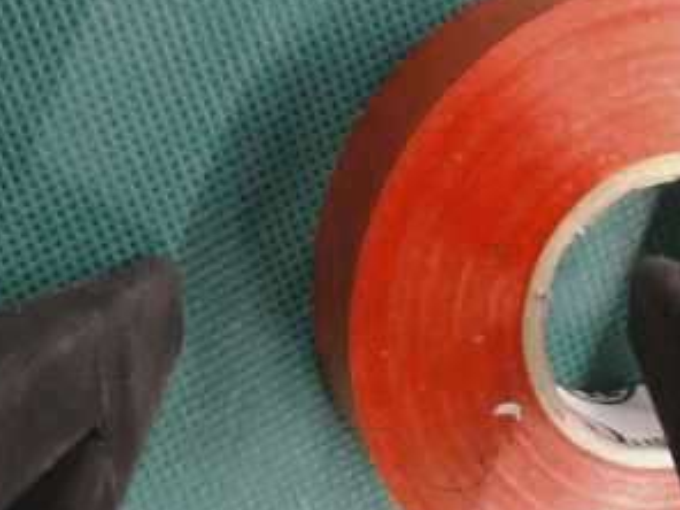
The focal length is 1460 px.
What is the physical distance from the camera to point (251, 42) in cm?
15.9

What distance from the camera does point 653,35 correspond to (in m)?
0.150

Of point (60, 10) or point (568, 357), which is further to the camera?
point (568, 357)

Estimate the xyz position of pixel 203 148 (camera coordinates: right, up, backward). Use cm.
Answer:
(-1.5, 1.2, -16.1)

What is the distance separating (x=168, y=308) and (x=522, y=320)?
0.131ft

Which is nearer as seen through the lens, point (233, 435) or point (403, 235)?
point (403, 235)

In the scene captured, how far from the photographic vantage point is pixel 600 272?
177mm

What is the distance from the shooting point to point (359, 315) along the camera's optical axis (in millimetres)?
150

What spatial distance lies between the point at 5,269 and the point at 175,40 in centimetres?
3.1

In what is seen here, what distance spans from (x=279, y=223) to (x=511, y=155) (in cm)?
3.0

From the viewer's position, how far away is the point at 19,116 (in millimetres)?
155

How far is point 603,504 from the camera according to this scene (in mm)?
164

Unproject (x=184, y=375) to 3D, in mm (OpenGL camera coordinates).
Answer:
(-18, -14, -168)

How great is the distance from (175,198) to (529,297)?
4.0 cm

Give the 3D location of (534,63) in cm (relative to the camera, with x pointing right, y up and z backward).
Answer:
(2.0, 1.9, -14.7)

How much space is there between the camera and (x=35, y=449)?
0.126m

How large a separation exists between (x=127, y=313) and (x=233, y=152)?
2.3 centimetres

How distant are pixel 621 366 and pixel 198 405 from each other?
0.172ft

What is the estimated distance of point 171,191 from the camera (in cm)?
16.1

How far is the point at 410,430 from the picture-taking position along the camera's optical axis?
0.156m
